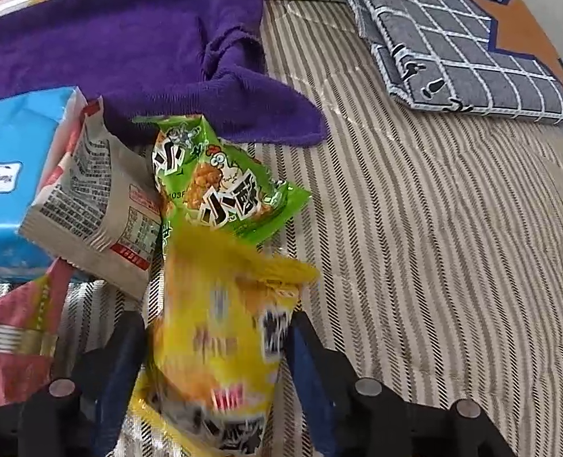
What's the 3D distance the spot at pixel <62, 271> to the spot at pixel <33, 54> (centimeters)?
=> 26 cm or so.
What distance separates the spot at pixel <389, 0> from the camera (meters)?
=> It's 0.23 m away.
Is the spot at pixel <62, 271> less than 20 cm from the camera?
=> Yes
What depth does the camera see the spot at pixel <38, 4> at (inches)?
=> The camera is 10 in from the spot at pixel <38, 4>.
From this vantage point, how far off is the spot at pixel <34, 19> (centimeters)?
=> Looks like 25 cm.
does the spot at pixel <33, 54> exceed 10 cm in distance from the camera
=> Yes
